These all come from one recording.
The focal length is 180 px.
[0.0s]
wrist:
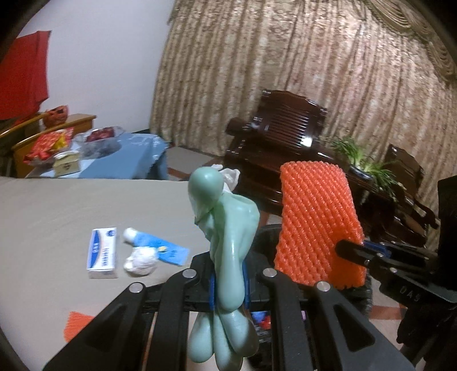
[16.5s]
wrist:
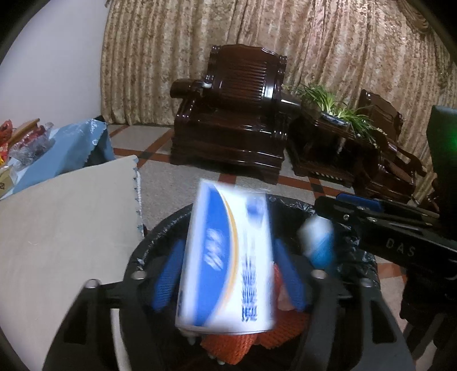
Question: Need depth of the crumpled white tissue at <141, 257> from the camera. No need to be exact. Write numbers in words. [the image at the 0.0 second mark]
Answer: twenty-five centimetres

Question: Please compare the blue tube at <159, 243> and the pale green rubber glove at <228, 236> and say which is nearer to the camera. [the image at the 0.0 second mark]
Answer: the pale green rubber glove

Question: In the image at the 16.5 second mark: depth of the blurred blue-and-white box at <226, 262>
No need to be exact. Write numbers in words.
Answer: nine centimetres

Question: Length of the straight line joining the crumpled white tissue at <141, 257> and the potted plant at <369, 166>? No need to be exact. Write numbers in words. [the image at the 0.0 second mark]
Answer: one hundred seventy-five centimetres

